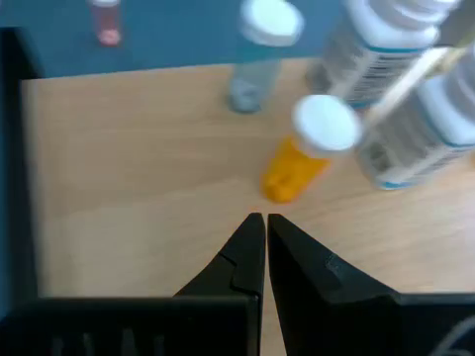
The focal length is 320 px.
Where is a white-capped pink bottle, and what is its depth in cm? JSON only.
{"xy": [108, 33], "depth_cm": 36.7}
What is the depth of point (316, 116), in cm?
12.5
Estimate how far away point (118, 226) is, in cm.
15.0
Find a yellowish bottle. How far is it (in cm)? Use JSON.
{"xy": [326, 134], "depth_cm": 12.2}
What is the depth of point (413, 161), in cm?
16.1
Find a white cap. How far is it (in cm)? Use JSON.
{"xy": [273, 21], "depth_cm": 14.5}
